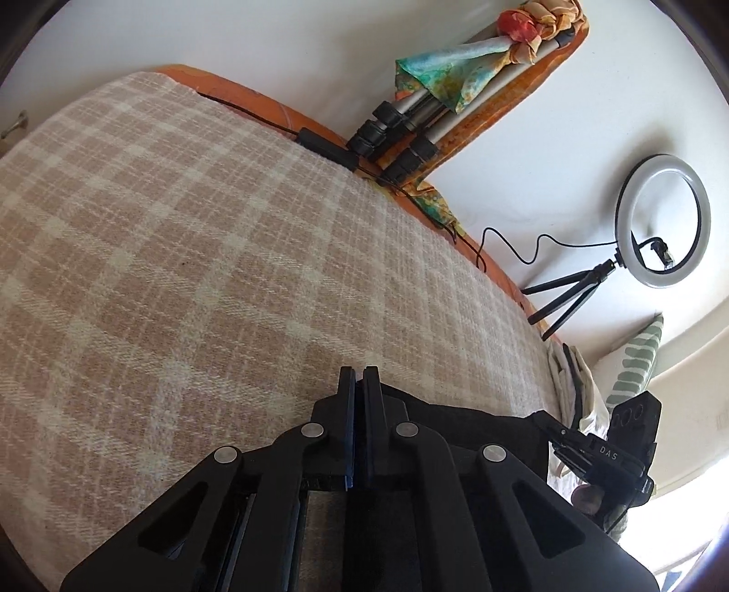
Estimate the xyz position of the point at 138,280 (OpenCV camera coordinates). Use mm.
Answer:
(-89, -9, 86)

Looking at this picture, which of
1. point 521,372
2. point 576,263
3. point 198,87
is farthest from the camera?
point 576,263

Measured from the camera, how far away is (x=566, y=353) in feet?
1.21

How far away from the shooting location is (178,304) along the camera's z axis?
9.5 cm

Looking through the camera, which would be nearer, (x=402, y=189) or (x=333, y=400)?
(x=333, y=400)

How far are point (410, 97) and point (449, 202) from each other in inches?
6.59

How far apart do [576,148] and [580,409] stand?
0.37 meters

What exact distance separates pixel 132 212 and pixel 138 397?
0.276 feet

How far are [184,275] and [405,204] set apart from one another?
0.23 m

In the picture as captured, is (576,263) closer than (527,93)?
No

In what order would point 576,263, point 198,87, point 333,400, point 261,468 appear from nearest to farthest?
point 261,468, point 333,400, point 198,87, point 576,263

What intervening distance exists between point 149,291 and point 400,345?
0.447ft

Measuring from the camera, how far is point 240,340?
0.11m

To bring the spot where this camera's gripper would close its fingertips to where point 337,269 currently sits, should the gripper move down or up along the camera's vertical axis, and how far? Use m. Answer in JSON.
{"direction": "up", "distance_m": 0.053}

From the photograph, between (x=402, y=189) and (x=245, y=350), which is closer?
(x=245, y=350)

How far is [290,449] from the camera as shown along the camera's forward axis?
69 mm

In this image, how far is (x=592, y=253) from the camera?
0.36 meters

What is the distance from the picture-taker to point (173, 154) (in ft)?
0.40

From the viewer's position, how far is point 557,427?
0.19 metres

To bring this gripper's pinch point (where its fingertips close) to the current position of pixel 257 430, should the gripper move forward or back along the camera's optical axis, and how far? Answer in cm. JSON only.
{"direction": "back", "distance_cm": 3.8}

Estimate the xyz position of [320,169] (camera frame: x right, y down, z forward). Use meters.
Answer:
(-0.032, -0.105, 0.204)

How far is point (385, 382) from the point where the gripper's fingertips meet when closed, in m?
0.02

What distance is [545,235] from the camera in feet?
1.10

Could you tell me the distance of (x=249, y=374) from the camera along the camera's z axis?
4.01 inches

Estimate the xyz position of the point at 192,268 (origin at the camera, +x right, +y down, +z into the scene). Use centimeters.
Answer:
(-7.2, -1.4, 10.5)

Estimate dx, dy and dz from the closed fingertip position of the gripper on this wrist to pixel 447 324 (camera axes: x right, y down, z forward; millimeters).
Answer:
(69, -17, 82)
